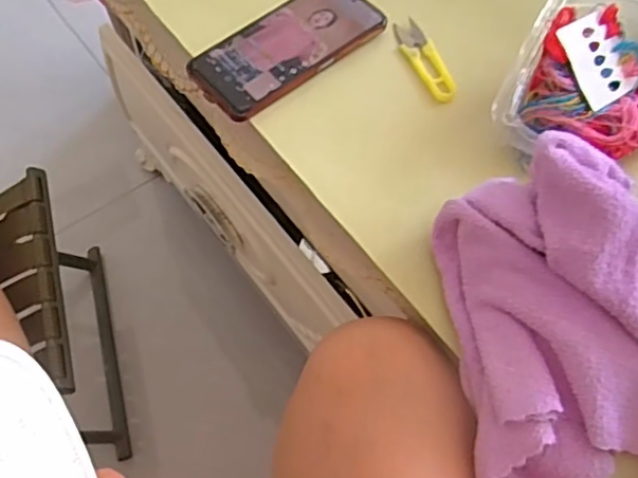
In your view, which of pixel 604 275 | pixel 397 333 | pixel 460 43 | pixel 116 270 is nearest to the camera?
pixel 604 275

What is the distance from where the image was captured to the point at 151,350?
1178 mm

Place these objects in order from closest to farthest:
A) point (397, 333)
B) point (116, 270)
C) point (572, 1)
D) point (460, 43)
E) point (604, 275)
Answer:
point (604, 275) < point (397, 333) < point (572, 1) < point (460, 43) < point (116, 270)

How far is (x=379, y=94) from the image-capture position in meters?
0.520

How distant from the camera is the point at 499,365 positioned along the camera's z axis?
1.236 feet

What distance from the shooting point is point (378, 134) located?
502 mm

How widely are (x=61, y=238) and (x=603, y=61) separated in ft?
3.133

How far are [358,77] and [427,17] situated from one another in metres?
0.097

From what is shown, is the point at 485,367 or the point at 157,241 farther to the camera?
the point at 157,241

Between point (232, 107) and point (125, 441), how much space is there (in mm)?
554

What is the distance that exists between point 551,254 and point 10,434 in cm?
30.5

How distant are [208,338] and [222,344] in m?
0.031

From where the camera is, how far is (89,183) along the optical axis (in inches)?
44.27

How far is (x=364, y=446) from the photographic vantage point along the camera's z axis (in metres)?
0.374

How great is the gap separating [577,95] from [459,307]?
7.32 inches

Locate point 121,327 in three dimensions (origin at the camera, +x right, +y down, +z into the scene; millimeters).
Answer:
(-399, 178, 1168)

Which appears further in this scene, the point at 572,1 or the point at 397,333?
the point at 572,1

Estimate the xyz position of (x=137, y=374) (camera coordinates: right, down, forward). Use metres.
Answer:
(-0.362, 0.270, 1.146)

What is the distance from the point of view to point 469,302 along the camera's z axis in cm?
40.1

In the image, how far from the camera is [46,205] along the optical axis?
27.80 inches

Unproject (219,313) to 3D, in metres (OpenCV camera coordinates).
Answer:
(-0.208, 0.156, 1.231)

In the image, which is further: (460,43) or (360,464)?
(460,43)

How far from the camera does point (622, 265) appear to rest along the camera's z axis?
0.366 metres
